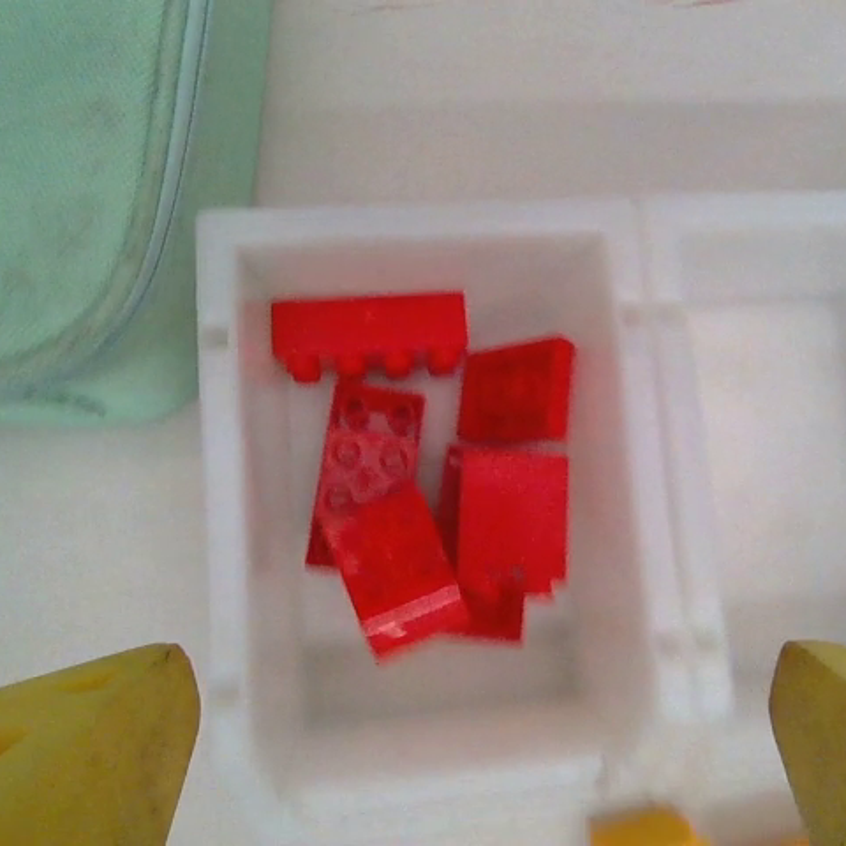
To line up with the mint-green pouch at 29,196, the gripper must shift left.
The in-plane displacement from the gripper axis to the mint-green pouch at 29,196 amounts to 11 cm to the left and 5 cm up.
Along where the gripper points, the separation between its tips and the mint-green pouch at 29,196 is 10 cm.
